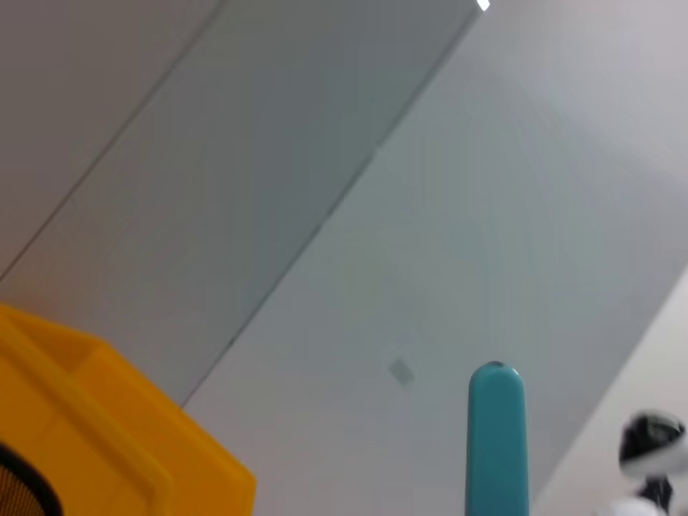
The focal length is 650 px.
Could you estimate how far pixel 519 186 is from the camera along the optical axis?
82.3 cm

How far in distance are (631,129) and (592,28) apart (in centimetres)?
14.8

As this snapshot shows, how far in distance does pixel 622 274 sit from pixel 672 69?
0.897 feet

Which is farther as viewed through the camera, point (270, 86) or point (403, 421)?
point (403, 421)

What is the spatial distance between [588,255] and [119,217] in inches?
21.45

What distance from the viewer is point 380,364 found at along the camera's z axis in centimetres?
80.1

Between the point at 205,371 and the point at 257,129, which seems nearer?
the point at 257,129

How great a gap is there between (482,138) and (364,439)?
1.334 ft

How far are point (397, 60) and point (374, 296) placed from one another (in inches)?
11.20

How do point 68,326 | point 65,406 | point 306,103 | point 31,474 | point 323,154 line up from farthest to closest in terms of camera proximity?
point 323,154, point 306,103, point 68,326, point 65,406, point 31,474

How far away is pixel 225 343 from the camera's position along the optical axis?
2.701ft

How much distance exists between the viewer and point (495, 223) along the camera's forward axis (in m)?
0.82

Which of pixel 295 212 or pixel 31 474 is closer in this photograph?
pixel 31 474

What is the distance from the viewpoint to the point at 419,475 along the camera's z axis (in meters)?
0.76

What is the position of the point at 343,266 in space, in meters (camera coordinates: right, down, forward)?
(0.008, 0.007, 0.836)

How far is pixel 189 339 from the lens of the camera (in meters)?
0.74

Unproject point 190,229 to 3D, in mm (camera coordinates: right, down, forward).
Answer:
(-138, -29, 615)

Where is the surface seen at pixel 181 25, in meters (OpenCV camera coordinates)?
(-0.110, -0.166, 0.465)

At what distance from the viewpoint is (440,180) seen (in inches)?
33.13

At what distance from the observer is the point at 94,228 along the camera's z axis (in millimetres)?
508

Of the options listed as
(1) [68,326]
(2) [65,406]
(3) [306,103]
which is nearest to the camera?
(2) [65,406]

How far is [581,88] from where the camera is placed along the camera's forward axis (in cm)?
84.0

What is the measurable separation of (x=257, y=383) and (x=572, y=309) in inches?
15.44
